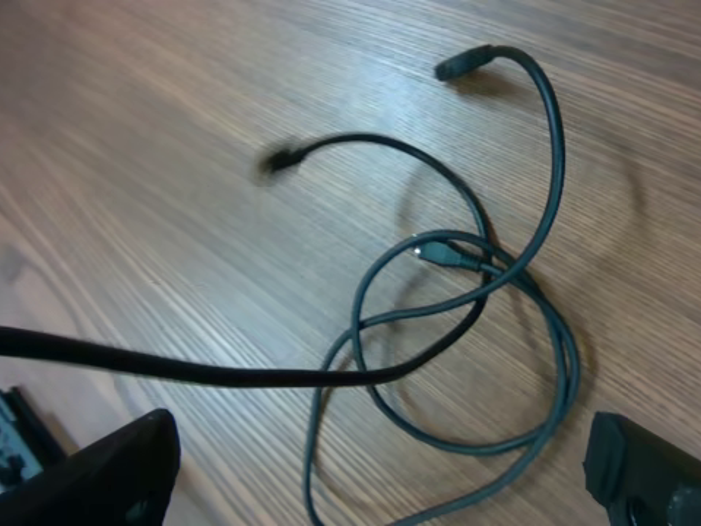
whether the surface at (641, 471) is farther from the viewer than the surface at (508, 298)
True or false?
False.
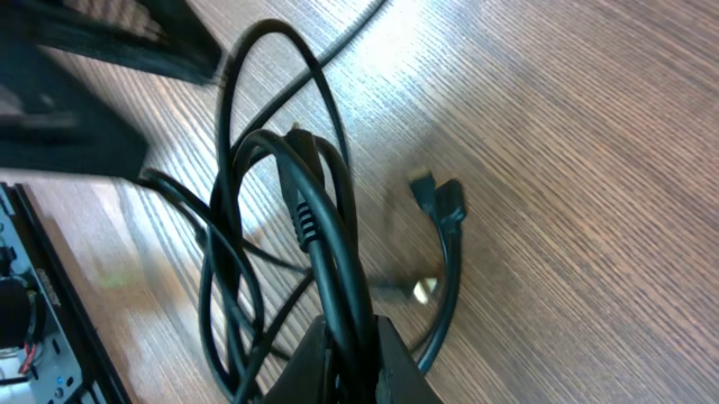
whether the surface at (380, 70) is farther from the viewer than the surface at (23, 265)
True or false?
False.
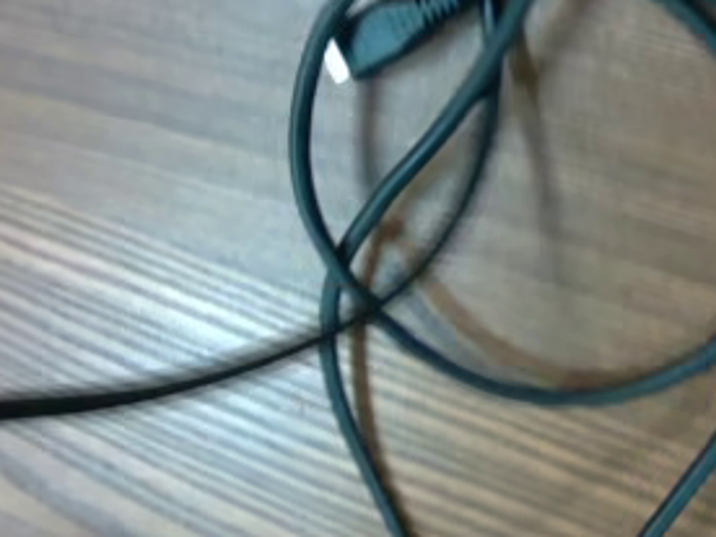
whether the surface at (465, 169) is farther from the viewer than the surface at (245, 208)
True or false?
False.
